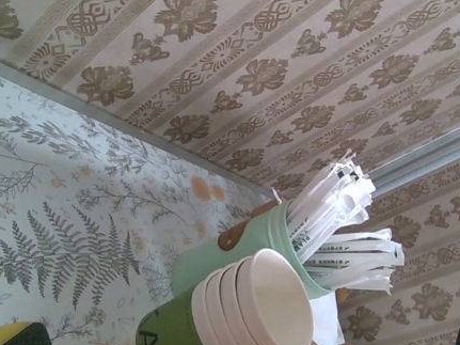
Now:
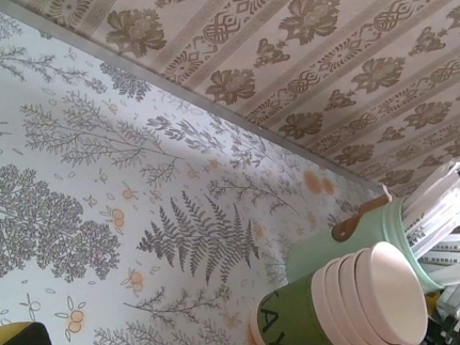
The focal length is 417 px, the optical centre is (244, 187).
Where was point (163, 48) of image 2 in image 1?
[20, 38]
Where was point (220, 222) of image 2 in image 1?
[92, 236]
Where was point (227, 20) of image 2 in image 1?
[95, 10]
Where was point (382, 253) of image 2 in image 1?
[264, 261]
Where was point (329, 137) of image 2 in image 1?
[217, 141]
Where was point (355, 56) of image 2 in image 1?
[238, 56]
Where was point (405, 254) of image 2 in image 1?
[289, 260]
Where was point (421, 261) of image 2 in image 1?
[307, 264]
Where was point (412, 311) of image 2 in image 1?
[296, 320]
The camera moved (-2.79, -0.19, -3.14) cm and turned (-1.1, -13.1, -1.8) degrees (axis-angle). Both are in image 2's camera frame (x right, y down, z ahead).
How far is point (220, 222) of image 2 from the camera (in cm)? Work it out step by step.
Match in image 1: (92, 236)
Lens distortion: small
Corrected for the turn = (92, 236) rotated by (1.1, 13.1, 1.8) degrees = (192, 222)
Disparity in x = 192 - 220 = -28 px
Pixels from centre = 192 - 244 = -52 px
Depth = (focal length * move right - pixels from centre * move ahead) / disparity = (417 * (-2.79) - (-52) * (-3.14)) / (-28) = (-1163.43 - 163.28) / (-28) = -1326.71 / (-28) = 47.4 cm
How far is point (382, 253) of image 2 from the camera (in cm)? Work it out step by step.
Match in image 1: (264, 261)
Lens distortion: small
Corrected for the turn = (264, 261) rotated by (1.1, 13.1, 1.8) degrees = (360, 258)
Disparity in x = 360 - 382 = -22 px
Pixels from centre = 360 - 244 = 116 px
Depth = (focal length * move right - pixels from centre * move ahead) / disparity = (417 * (-2.79) - 116 * (-3.14)) / (-22) = (-1163.43 - (-364.24)) / (-22) = -799.19 / (-22) = 36.3 cm
